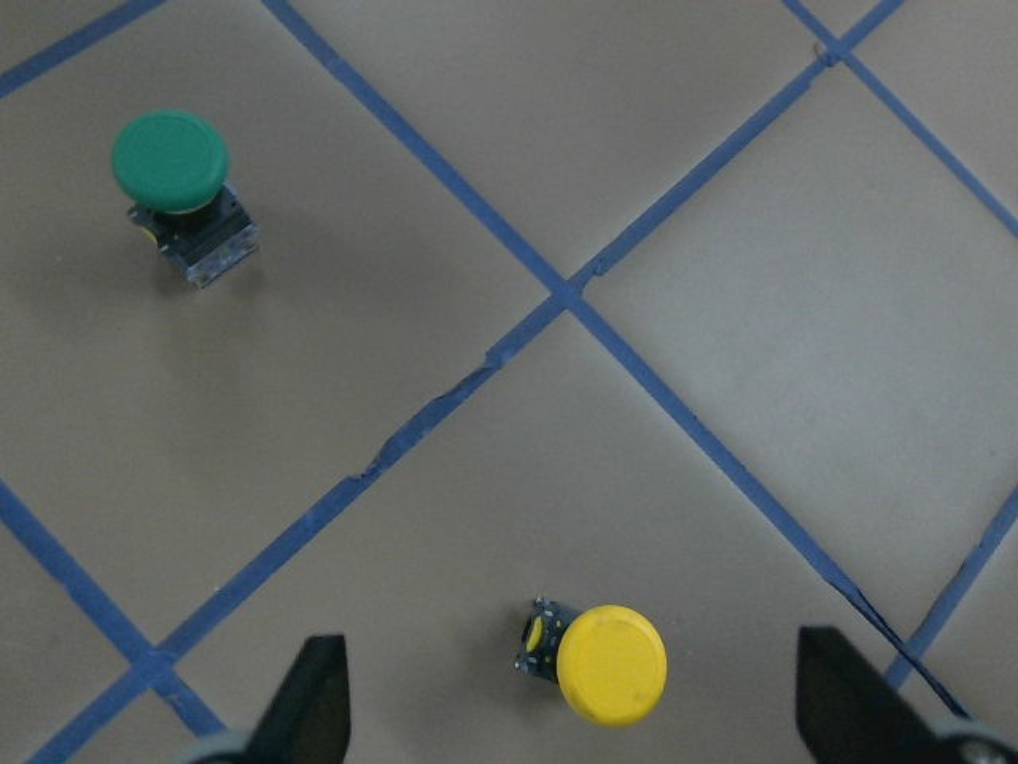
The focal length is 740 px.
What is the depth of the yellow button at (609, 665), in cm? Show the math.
True size ≈ 3.7 cm
Endpoints: (557, 665), (665, 665)
Size in the image = 665 - 557 = 108 px
Depth = focal length * true size / size in the image = 740 * 3.7 / 108 = 25.4 cm
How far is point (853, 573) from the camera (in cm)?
35.8
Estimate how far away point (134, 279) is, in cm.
32.1
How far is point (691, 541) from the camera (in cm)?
34.5
